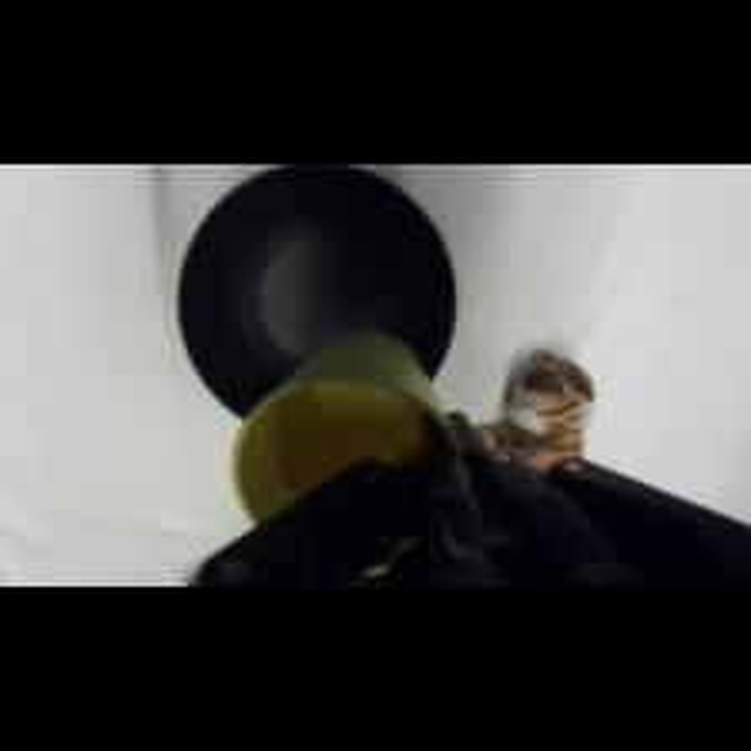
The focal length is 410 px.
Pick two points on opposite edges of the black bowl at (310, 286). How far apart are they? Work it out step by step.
Real size ≈ 17.0 cm
Edge pixels: (180, 309), (449, 251)
Size in pixels = √((449 - 180)² + (309 - 251)²) = 275 px
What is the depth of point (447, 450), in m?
0.119
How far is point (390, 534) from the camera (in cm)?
11.3
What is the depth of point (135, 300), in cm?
30.1
